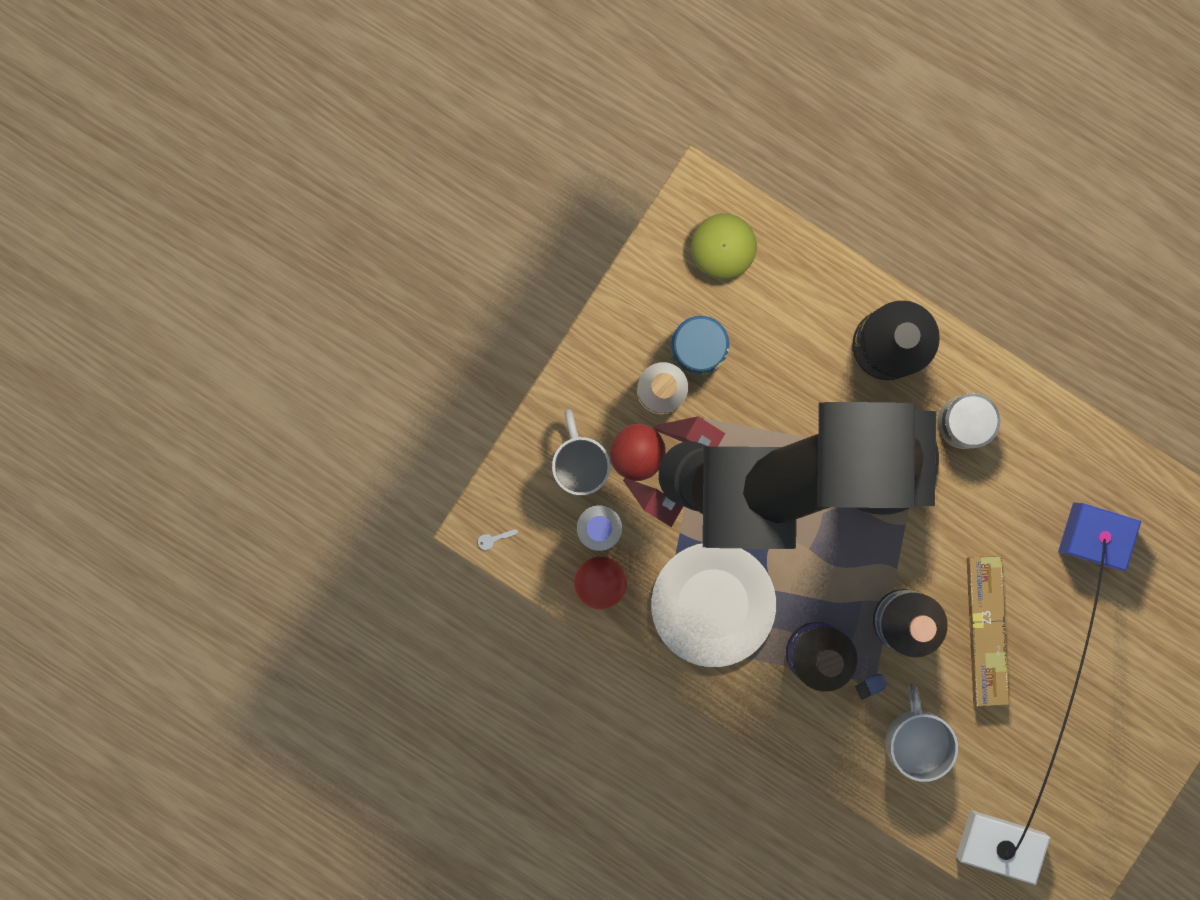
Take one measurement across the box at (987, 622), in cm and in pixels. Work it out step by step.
True span ≈ 18.0 cm
Endpoints: (984, 557), (991, 705)
Apparent span = √((991 − 984)² + (705 − 557)²) = 148 px
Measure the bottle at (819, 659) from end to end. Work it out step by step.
True span ≈ 7.4 cm
Endpoints: (804, 682), (839, 630)
Apparent span = √((839 − 804)² + (682 − 630)²) = 63 px
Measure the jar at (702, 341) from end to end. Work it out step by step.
True span ≈ 7.2 cm
Endpoints: (678, 366), (720, 324)
Apparent span = √((720 − 678)² + (366 − 324)²) = 59 px
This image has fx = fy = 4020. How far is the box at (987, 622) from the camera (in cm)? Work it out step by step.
Distance = focal length × true span / apparent span = 4020 × 18.0 / 148 = 488.9 cm
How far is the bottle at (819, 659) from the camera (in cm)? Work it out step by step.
Distance = focal length × true span / apparent span = 4020 × 7.4 / 63 = 472.2 cm
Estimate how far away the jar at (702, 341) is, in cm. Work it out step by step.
Distance = focal length × true span / apparent span = 4020 × 7.2 / 59 = 490.6 cm
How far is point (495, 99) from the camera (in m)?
5.572
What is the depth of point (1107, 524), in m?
4.831
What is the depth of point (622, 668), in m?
5.566
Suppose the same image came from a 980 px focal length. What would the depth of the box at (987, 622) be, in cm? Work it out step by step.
Distance = focal length × true span / apparent span = 980 × 18.0 / 148 = 119.2 cm
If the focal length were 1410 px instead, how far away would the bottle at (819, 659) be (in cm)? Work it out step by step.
Distance = focal length × true span / apparent span = 1410 × 7.4 / 63 = 165.6 cm
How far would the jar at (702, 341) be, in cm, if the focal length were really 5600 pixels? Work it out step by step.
Distance = focal length × true span / apparent span = 5600 × 7.2 / 59 = 683.4 cm
